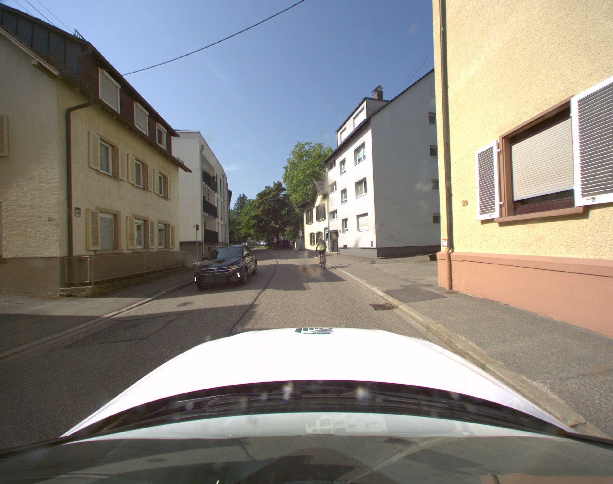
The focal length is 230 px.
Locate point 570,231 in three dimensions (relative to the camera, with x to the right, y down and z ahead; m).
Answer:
(3.81, -0.14, 3.37)

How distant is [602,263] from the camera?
2952 mm

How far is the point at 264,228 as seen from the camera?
49796 millimetres

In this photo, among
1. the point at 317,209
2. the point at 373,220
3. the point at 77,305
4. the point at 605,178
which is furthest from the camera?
the point at 317,209

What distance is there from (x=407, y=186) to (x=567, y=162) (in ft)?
50.9

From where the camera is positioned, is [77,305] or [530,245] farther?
[77,305]

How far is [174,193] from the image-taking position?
1464 centimetres

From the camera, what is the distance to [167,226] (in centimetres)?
1369

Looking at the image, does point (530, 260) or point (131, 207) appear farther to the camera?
point (131, 207)

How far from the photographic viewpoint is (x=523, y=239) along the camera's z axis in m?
4.08

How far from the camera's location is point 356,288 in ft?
24.0

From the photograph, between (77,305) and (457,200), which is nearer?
(457,200)

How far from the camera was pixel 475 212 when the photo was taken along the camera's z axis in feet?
16.7

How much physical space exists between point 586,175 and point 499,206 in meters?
1.49

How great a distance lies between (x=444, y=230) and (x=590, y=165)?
3.39 meters

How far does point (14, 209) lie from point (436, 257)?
42.5 ft

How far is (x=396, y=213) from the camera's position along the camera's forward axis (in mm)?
17620

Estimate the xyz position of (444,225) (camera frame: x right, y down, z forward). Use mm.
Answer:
(3717, -417, 6378)

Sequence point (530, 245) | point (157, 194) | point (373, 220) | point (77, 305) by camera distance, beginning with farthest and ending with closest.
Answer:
point (373, 220)
point (157, 194)
point (77, 305)
point (530, 245)

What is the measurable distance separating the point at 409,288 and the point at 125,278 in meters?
10.5

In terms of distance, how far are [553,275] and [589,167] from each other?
5.13 ft

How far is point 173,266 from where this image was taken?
1224 cm

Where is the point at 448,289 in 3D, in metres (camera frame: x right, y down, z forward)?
(3.60, 1.26, 6.01)
